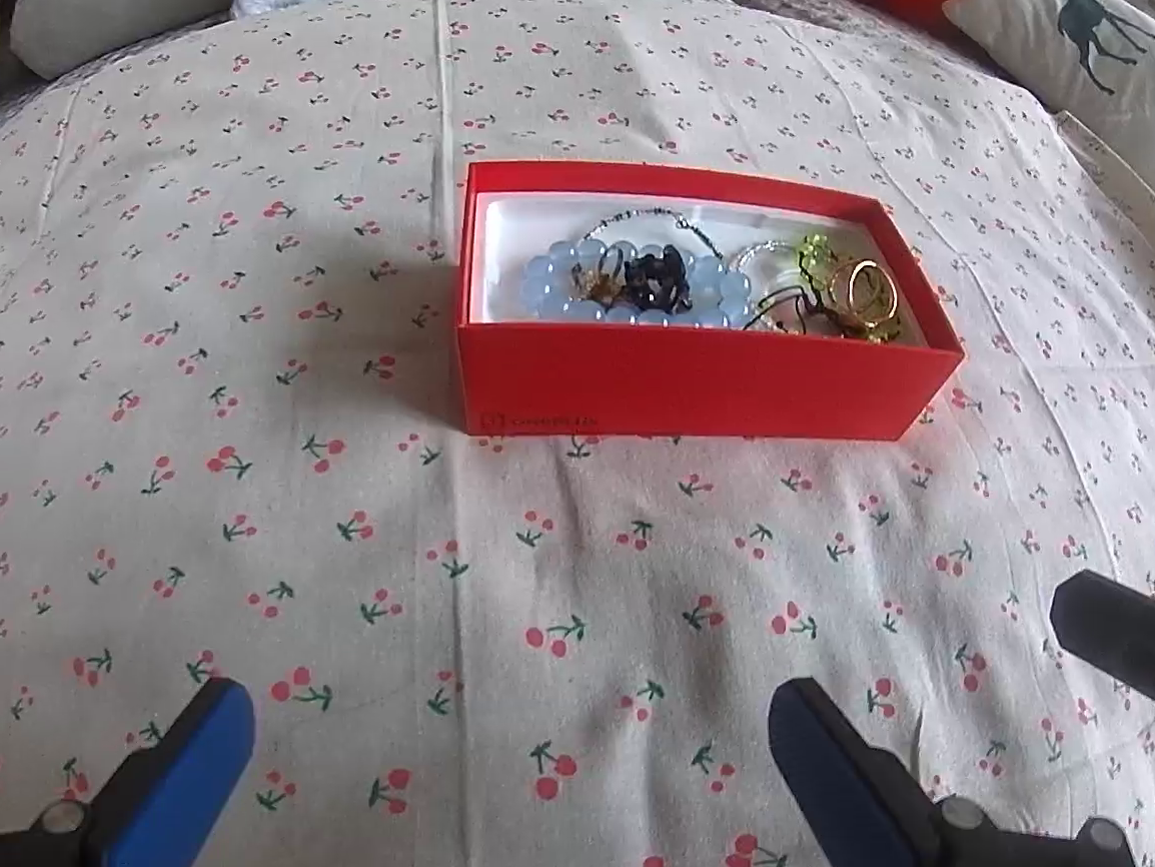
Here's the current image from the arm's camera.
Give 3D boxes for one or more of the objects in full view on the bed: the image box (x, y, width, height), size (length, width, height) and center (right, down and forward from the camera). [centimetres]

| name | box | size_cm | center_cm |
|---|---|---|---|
| red box | [456, 160, 508, 281] | [18.2, 10.2, 4.4] | [5.0, -5.4, 22.9] |

